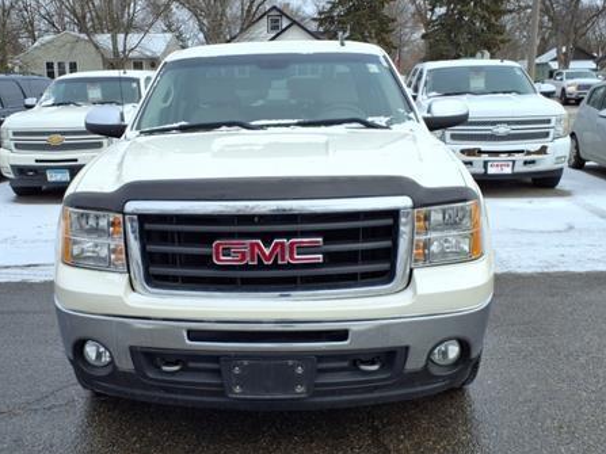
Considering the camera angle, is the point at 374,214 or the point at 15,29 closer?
the point at 374,214

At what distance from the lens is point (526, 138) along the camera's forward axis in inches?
364

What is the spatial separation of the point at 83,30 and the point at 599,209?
38.8 meters

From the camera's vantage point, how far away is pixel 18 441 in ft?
9.97

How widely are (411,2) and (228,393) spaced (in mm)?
68590

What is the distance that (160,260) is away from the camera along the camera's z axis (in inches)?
104

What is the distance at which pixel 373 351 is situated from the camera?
2.55 meters

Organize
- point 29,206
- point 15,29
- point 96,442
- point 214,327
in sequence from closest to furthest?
point 214,327, point 96,442, point 29,206, point 15,29

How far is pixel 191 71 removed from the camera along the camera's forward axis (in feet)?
14.3

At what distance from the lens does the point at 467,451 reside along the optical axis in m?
2.98

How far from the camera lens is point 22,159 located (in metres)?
9.07

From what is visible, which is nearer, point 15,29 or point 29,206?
point 29,206

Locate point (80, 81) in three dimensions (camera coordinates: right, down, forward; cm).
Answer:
(-359, -234, 1034)

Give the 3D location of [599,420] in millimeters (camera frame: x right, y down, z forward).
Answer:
(1465, 961, 3282)

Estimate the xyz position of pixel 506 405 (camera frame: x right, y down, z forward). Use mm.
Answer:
(1053, 931, 3416)

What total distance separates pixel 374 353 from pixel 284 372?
1.20 ft

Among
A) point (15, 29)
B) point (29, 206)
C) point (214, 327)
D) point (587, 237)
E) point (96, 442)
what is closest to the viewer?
point (214, 327)

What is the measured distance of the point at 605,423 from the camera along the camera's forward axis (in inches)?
128

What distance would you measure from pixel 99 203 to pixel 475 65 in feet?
29.8

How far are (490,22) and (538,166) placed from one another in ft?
125

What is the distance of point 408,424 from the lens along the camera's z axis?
126 inches

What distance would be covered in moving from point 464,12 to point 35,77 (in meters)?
36.5

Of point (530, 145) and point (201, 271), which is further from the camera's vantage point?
point (530, 145)
